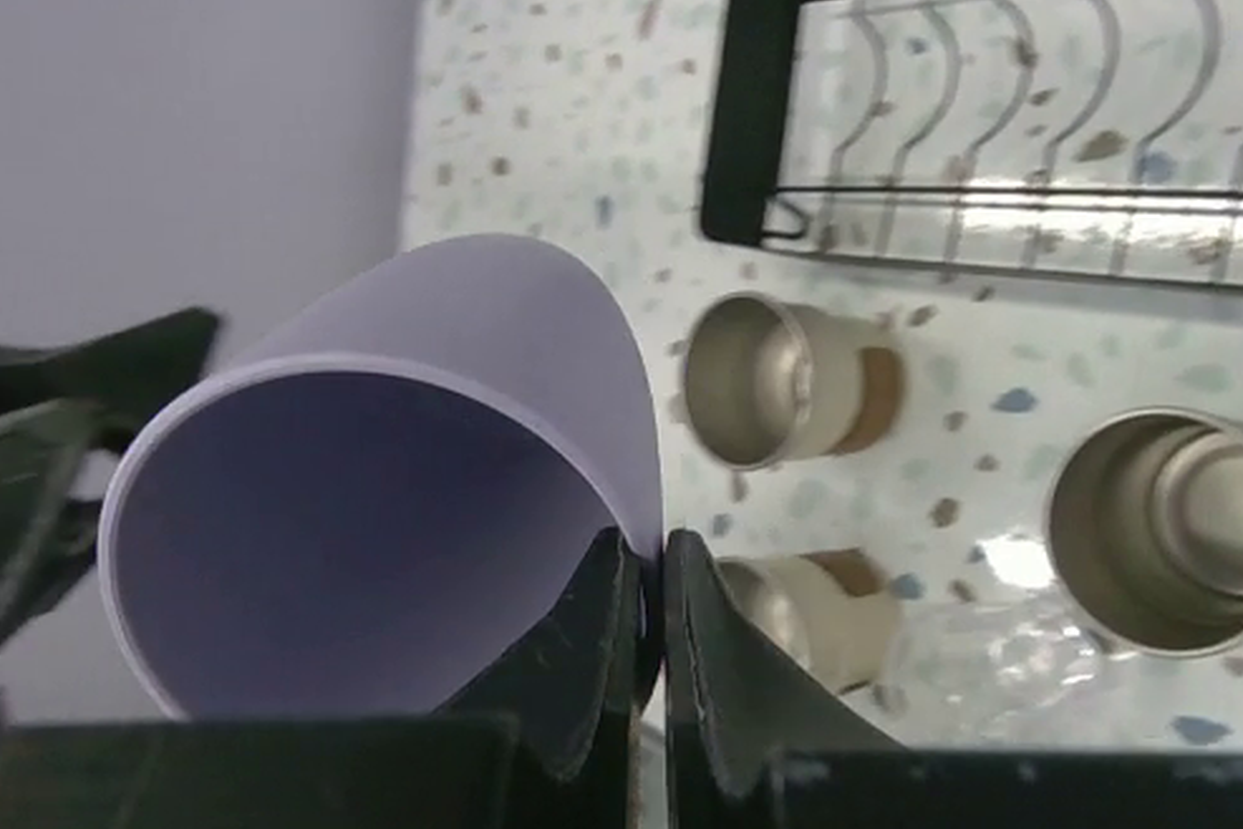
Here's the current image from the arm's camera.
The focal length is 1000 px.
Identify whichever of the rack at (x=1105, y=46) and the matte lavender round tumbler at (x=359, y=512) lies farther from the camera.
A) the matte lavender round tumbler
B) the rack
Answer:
B
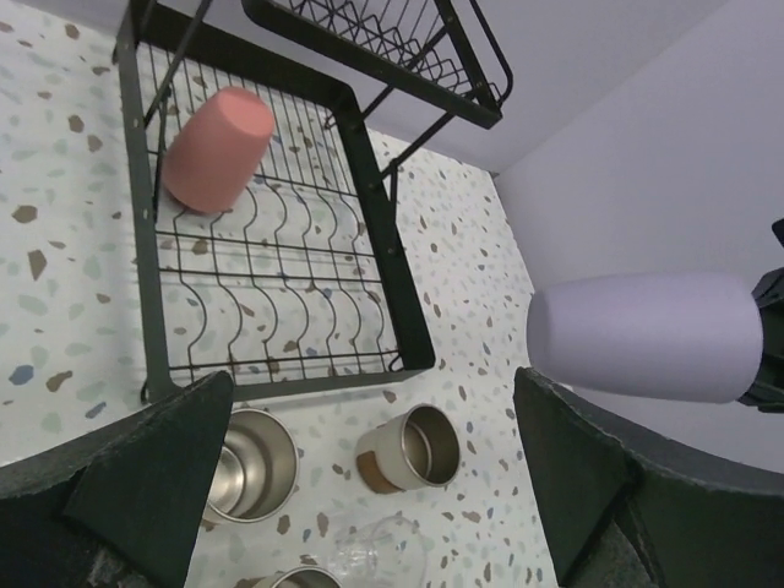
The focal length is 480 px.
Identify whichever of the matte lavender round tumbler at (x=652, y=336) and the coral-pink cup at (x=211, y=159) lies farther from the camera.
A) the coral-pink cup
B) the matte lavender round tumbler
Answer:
A
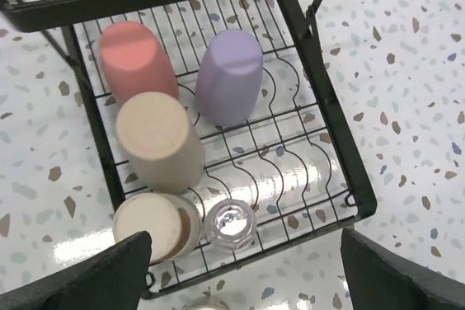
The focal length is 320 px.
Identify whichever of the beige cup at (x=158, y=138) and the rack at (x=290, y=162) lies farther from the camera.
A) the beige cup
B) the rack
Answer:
B
